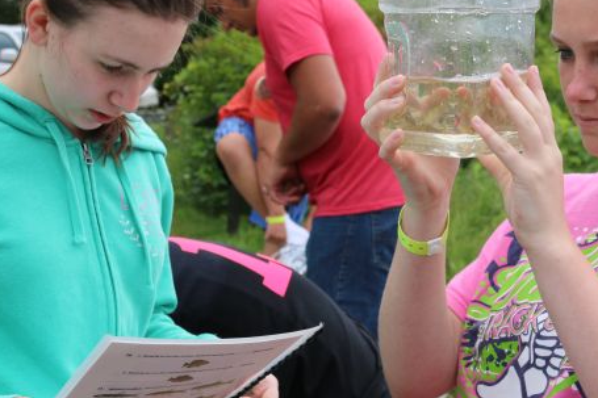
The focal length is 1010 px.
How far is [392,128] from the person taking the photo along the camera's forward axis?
72.1 inches

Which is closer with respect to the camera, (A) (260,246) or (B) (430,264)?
(B) (430,264)

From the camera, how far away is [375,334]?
425cm

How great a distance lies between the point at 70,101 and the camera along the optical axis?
1979 mm

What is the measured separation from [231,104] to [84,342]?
458 cm

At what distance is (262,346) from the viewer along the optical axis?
182cm

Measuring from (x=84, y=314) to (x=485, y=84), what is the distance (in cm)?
87

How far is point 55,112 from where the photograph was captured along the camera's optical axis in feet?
6.64

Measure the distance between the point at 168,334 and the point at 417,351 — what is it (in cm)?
56

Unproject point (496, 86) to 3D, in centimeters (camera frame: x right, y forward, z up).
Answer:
(32, 164, 19)

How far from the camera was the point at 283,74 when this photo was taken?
14.2 ft

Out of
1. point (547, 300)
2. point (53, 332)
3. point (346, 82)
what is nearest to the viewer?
point (547, 300)

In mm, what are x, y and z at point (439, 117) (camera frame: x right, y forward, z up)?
(251, 1788, 145)

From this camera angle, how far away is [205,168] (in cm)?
1022

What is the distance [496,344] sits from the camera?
75.9 inches

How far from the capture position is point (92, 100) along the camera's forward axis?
1.97 m

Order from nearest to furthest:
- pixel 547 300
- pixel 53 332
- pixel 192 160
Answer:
pixel 547 300, pixel 53 332, pixel 192 160

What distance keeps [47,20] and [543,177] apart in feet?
3.28

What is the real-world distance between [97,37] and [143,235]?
0.43m

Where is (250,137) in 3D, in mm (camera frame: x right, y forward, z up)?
(-300, 6281, 383)

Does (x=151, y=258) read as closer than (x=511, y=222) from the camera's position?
No

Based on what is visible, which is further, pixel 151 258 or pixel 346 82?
pixel 346 82

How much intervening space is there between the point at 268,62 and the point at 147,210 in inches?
90.0
